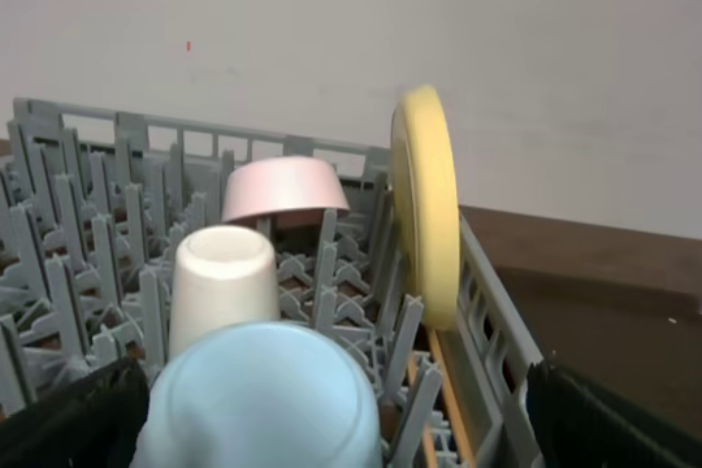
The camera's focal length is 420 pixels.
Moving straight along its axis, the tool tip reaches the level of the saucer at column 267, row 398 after 0.06 m.
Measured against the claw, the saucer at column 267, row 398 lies left.
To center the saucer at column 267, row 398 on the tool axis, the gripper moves 0.03 m left and 0.07 m down.
